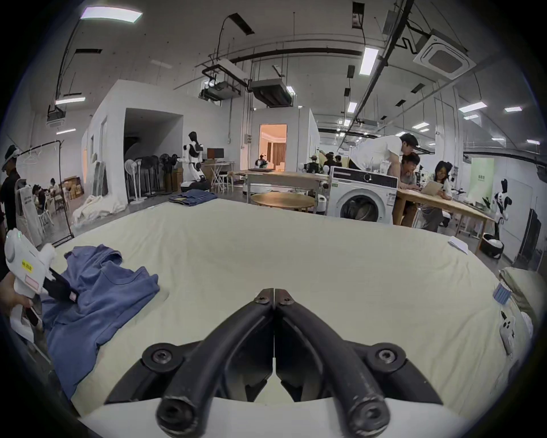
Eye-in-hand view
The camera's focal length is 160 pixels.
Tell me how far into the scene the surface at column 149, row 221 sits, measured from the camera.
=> 2.0 feet
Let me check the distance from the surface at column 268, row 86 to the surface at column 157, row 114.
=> 11.1 feet
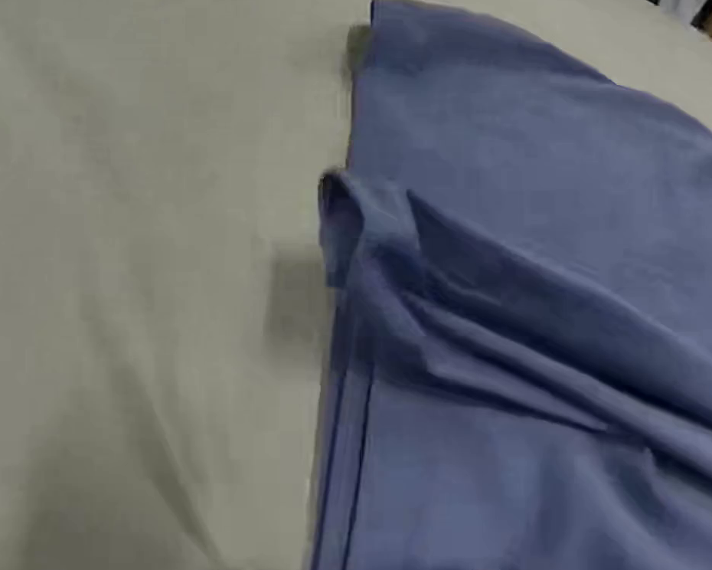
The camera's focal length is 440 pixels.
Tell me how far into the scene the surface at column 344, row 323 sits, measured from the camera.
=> 0.4 feet
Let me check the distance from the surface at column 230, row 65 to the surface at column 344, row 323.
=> 0.5 feet
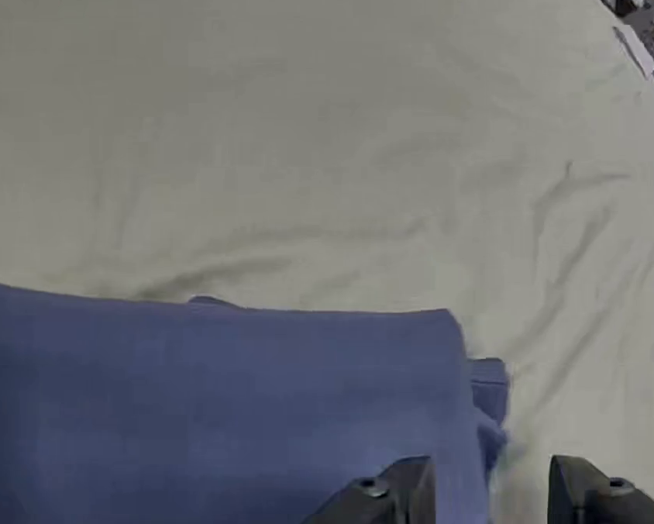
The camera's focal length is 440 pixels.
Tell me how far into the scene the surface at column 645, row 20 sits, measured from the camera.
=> 10.9 feet
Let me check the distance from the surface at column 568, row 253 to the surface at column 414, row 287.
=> 0.6 feet
